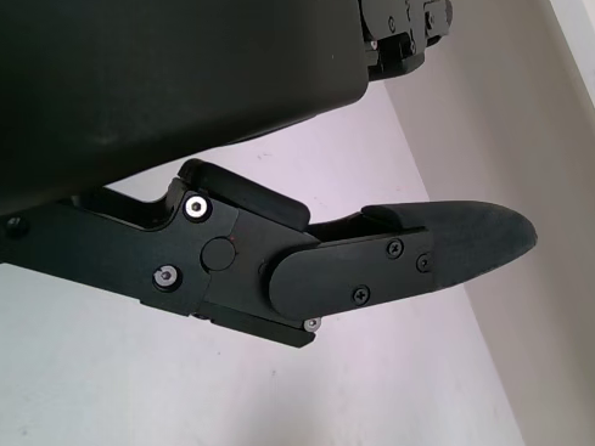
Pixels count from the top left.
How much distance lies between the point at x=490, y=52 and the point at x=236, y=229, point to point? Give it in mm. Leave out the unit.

403

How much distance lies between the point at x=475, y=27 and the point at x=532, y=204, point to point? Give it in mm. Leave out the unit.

167

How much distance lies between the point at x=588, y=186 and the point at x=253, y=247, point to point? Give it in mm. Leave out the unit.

410

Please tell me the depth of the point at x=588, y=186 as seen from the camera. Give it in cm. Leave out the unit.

40

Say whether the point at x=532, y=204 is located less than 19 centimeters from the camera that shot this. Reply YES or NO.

NO.

